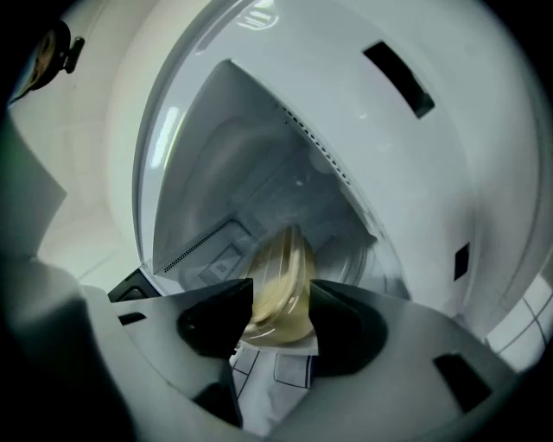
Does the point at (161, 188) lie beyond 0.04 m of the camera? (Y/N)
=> Y.
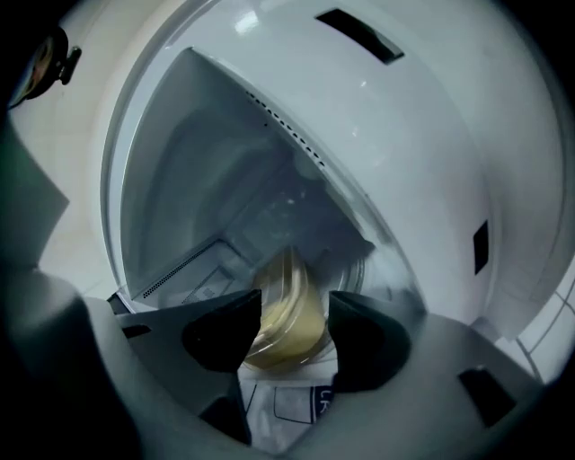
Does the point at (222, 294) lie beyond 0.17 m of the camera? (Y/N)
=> Y.
